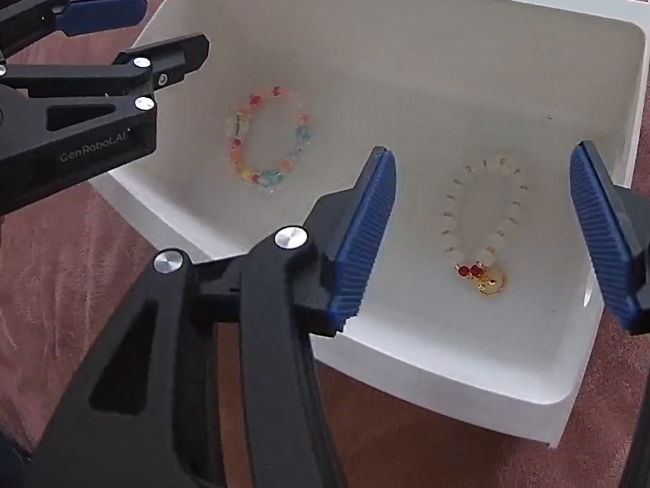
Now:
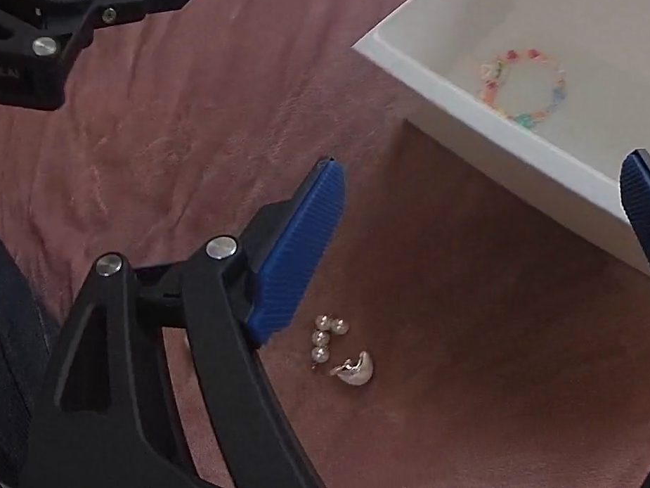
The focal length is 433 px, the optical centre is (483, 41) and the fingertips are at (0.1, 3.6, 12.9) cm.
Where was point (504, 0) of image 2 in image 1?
[232, 38]
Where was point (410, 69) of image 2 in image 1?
[107, 183]
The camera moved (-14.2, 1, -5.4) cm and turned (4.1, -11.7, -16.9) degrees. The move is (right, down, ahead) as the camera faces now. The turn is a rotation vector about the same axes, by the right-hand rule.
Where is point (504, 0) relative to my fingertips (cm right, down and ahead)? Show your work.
In image 1: (232, 38)
Lens distortion: too large to triangulate
Estimated depth ≈ 38.3 cm
Right of the camera = (x − centre x) × depth ÷ focal length = (504 − 483) × 38.3 ÷ 433 = 1.9 cm
Down from the camera = (y − centre y) × depth ÷ focal length = (0 − 41) × 38.3 ÷ 433 = -3.6 cm
From the fingertips = (right, down, depth) − fingertips = (1.9, -3.6, 38.3) − (0.1, 3.6, 12.9) = (1.8, -7.2, 25.4) cm
Would closing now pinch that exact spot? no
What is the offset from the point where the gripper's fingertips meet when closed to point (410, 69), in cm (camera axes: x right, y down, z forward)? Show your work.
In image 1: (107, 183)
Lens distortion: too large to triangulate
Estimated depth ≈ 24.2 cm
Right of the camera = (x − centre x) × depth ÷ focal length = (410 − 483) × 24.2 ÷ 433 = -4.1 cm
Down from the camera = (y − centre y) × depth ÷ focal length = (69 − 41) × 24.2 ÷ 433 = 1.6 cm
From the fingertips = (right, down, depth) − fingertips = (-4.1, 1.6, 24.2) − (0.1, 3.6, 12.9) = (-4.2, -2.0, 11.3) cm
Would closing now pinch that exact spot? no
